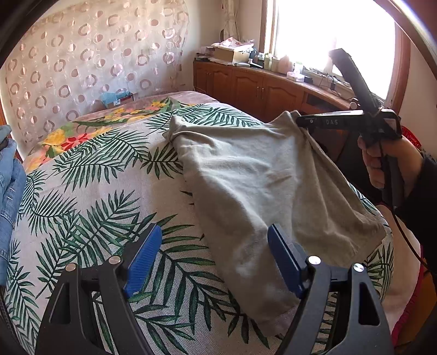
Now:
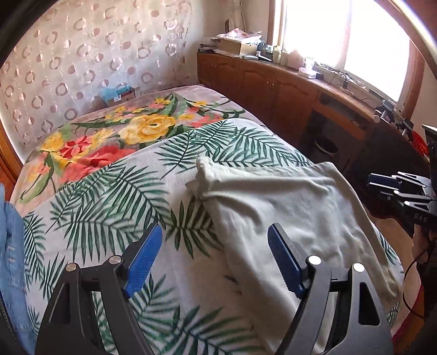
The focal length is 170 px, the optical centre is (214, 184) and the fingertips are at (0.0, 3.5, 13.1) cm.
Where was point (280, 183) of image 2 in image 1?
[238, 130]
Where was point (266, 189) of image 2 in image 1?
[226, 134]
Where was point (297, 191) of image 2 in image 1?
[254, 137]
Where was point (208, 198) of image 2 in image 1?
[176, 137]
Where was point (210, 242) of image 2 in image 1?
[175, 168]
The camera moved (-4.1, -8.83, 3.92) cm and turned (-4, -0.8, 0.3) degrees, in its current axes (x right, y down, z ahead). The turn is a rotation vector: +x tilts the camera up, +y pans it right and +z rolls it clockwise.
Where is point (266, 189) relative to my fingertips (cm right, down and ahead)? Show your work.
In image 1: (226, 134)
Lens distortion: small
Without the rotation = (226, 134) rotated by (4, 0.8, -0.3) degrees = (228, 121)
Shift in y = 121 − 189 = -68 px
Pixels from centre = 121 − 184 = -63 px
Depth = (focal length × move down − pixels from centre × move ahead) ÷ shift = (170 × (-8.83) − (-63) × 3.92) ÷ (-68) = (-1501.1 − (-246.96)) ÷ (-68) = -1254.14 ÷ (-68) = 18.4 cm
Right of the camera ≈ 5.8 cm
Down from the camera ≈ 0.6 cm
From the fingertips = (right, down, depth) − fingertips = (5.8, 0.6, 18.4) − (0.0, 3.5, 13.1) = (5.8, -2.9, 5.3) cm
Between the fingers? no
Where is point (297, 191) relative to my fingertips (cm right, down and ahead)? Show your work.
In image 1: (254, 137)
Lens distortion: small
Without the rotation = (254, 137) rotated by (4, 0.8, -0.3) degrees = (257, 124)
Shift in y = 124 − 191 = -67 px
Pixels from centre = 124 − 184 = -60 px
Depth = (focal length × move down − pixels from centre × move ahead) ÷ shift = (170 × (-8.83) − (-60) × 3.92) ÷ (-67) = (-1501.1 − (-235.2)) ÷ (-67) = -1265.9 ÷ (-67) = 18.9 cm
Right of the camera ≈ 10.1 cm
Down from the camera ≈ 0.9 cm
From the fingertips = (right, down, depth) − fingertips = (10.1, 0.9, 18.9) − (0.0, 3.5, 13.1) = (10.1, -2.6, 5.8) cm
Between the fingers? no
